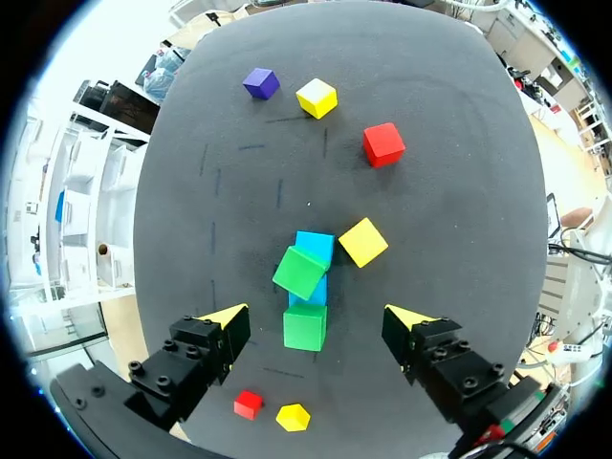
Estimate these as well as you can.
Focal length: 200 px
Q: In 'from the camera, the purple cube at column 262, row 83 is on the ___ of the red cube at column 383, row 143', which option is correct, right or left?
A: left
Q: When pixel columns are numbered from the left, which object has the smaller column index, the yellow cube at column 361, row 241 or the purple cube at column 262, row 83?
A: the purple cube
